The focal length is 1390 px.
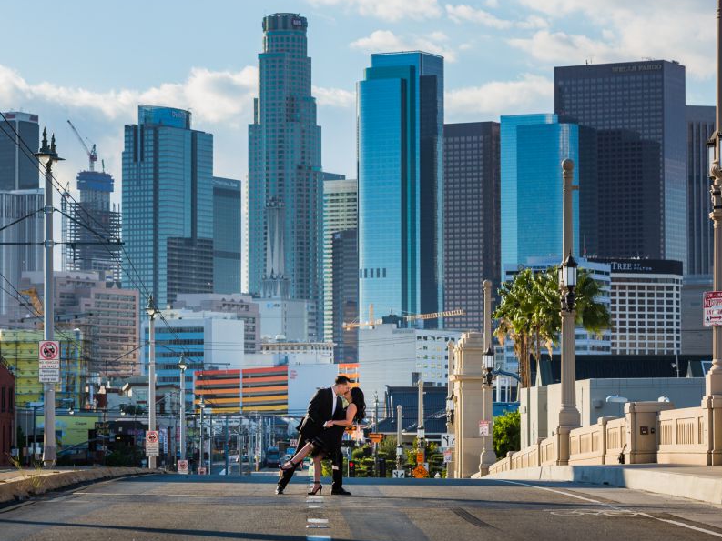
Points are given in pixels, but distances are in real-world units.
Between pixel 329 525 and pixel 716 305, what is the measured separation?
13.2m

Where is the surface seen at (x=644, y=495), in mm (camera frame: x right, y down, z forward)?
(4509, 3583, 22276)

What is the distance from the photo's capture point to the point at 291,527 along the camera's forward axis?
1476 centimetres

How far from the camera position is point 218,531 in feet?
46.9

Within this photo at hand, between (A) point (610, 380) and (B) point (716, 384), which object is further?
(A) point (610, 380)

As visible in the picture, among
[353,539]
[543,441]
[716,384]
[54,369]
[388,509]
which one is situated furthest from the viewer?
[543,441]

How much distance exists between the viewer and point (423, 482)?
29345 mm

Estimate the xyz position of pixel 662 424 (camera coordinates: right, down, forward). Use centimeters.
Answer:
(707, 361, 3283)

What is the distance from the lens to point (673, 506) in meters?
18.8

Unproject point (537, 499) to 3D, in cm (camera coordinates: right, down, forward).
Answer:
(261, 339, 2060)

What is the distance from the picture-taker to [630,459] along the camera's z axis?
112 ft

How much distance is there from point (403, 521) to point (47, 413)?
21.6 m

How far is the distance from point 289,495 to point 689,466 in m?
10.2

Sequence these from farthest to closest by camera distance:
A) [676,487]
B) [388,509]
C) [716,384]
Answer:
[716,384]
[676,487]
[388,509]

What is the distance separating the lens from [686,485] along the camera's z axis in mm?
21447

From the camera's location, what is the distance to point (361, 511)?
1727 centimetres

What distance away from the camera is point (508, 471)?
174 feet

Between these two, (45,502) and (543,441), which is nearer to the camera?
(45,502)

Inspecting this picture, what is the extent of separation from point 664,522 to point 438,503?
404 centimetres

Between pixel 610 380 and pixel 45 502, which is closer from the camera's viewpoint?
pixel 45 502

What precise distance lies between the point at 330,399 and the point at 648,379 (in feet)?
199

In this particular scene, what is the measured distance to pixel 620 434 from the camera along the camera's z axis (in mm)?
36007

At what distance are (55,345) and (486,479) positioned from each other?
39.9 ft
